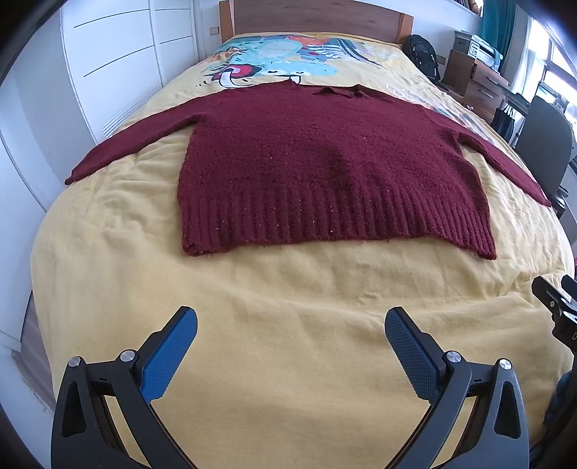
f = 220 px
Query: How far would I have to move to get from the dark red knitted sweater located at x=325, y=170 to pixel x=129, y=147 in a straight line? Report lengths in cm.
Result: 40.5
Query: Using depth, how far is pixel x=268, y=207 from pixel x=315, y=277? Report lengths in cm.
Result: 9.2
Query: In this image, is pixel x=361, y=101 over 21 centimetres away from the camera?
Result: yes
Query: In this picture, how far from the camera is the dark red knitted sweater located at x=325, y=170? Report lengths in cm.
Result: 27.1
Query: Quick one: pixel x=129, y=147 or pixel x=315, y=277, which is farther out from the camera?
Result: pixel x=129, y=147
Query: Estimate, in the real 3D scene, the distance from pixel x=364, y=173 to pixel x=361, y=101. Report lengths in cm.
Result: 27.5
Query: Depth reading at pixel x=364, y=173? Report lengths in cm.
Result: 26.2
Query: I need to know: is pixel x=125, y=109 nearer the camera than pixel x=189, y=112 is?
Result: no
